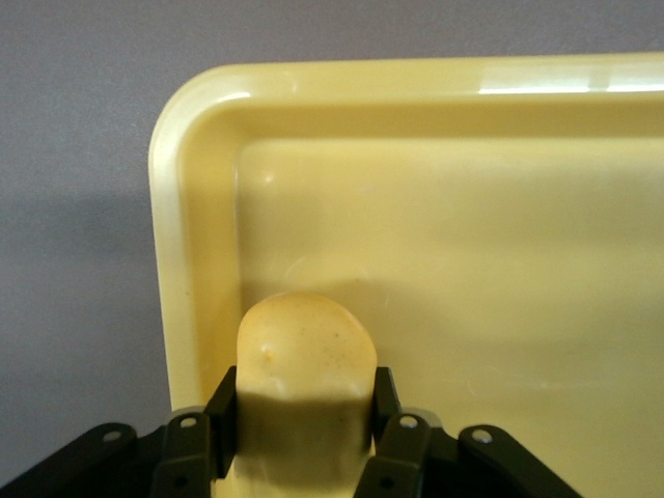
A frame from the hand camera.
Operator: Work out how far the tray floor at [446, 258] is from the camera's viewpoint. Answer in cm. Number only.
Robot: 17.8
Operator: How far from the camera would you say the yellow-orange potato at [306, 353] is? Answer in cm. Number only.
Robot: 13.3
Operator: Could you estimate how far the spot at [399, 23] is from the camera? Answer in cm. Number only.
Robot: 16.0
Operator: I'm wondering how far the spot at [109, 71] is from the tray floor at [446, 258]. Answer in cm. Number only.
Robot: 17.3
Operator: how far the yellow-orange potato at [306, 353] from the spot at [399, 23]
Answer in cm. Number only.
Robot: 13.3
